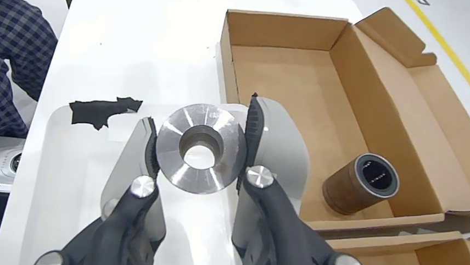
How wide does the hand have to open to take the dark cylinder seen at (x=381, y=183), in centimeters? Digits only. 5
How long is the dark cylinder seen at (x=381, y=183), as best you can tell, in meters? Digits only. 0.08
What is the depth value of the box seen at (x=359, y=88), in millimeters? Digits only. 396
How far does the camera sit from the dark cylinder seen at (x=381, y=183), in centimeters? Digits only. 28
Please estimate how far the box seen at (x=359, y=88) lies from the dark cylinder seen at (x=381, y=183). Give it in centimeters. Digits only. 17
